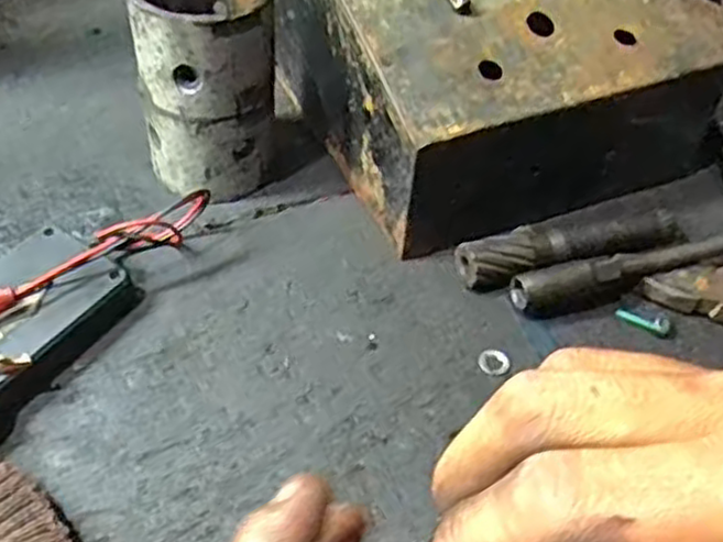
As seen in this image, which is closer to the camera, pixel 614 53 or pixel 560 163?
pixel 614 53

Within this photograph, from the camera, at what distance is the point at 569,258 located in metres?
0.395

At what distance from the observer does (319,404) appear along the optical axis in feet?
1.134

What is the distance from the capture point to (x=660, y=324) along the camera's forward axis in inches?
15.13

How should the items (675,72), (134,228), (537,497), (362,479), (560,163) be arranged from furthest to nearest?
(560,163) > (675,72) > (134,228) > (362,479) > (537,497)

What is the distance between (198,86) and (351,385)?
15.6 cm

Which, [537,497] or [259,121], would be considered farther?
[259,121]

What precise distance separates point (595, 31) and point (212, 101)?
18.9 cm

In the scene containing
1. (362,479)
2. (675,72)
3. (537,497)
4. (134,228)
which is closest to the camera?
(537,497)

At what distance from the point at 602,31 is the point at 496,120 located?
0.087m

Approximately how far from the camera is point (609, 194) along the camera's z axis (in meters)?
0.461

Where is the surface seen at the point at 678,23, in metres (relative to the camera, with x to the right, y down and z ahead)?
(0.157, -0.123, 0.416)

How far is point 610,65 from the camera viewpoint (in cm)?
39.4

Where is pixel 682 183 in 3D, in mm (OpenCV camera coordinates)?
(180, -49, 462)

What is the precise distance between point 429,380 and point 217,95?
0.166m

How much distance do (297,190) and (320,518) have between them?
0.895 ft

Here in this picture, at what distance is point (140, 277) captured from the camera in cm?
38.2

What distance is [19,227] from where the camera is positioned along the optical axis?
1.333 ft

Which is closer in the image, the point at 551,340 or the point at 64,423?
the point at 64,423

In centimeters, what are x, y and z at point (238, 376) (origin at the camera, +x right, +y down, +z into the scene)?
(-5.5, 4.7, 35.2)

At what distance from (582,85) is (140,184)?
23.2cm

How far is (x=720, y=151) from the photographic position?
0.467m

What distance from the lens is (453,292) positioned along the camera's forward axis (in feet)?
1.290
